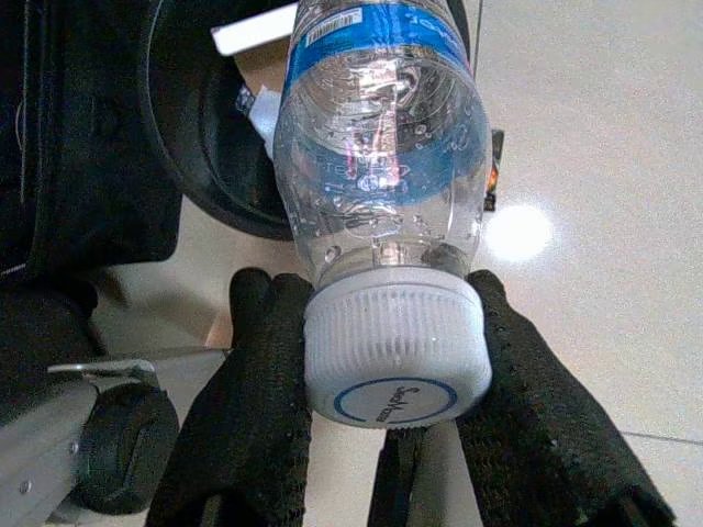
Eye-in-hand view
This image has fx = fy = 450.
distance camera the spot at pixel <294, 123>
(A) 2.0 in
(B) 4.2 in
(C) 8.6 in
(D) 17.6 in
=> B
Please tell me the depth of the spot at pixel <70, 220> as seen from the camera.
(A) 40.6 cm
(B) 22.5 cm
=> A
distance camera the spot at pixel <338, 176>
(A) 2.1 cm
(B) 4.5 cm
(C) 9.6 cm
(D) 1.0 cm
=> C
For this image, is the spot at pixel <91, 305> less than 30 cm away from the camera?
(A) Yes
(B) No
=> B
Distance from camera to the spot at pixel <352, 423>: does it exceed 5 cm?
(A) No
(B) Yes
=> B
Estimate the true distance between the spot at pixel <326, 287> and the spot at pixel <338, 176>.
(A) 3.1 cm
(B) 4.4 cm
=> A
